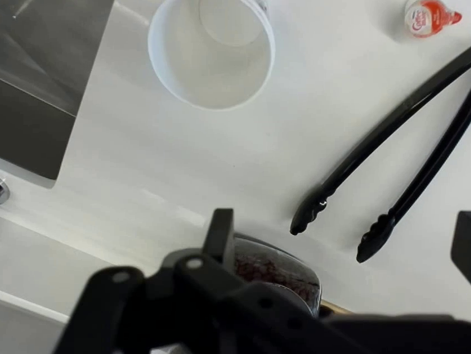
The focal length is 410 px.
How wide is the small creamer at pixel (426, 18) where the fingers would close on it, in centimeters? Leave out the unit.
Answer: 3.7
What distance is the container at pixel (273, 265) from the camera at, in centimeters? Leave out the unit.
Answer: 50.2
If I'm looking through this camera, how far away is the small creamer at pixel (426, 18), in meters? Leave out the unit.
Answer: 0.349
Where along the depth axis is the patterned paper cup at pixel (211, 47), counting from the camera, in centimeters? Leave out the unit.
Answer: 37.1
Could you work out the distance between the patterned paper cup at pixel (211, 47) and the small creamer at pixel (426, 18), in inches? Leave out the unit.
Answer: 7.4
